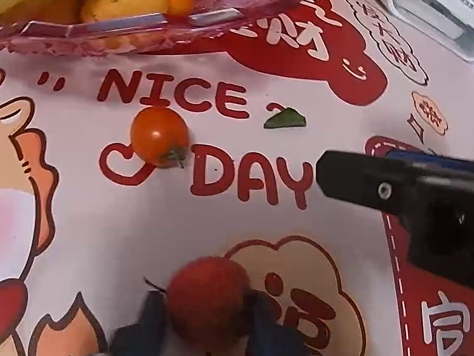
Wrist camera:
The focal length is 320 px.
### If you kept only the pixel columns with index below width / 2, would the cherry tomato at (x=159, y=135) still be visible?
yes

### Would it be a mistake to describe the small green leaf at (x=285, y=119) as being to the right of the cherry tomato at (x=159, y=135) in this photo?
no

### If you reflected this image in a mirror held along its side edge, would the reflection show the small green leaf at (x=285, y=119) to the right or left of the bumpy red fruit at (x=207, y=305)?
left

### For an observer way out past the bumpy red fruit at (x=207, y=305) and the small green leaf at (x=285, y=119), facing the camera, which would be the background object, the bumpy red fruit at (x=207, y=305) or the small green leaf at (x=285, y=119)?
the bumpy red fruit

